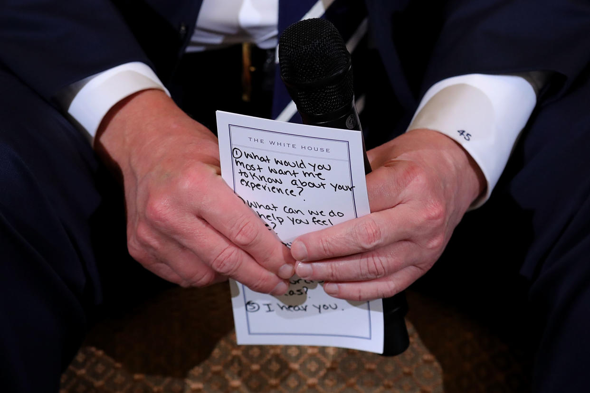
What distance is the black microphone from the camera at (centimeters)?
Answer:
I'd estimate 50.4 cm.
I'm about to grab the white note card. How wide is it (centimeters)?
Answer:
Looks like 10.6 cm.
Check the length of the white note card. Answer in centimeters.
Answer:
I'd say 15.8 cm.
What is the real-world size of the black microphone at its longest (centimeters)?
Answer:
Probably 21.7 cm.
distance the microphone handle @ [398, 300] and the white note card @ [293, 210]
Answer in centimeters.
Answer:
roughly 13.5 cm
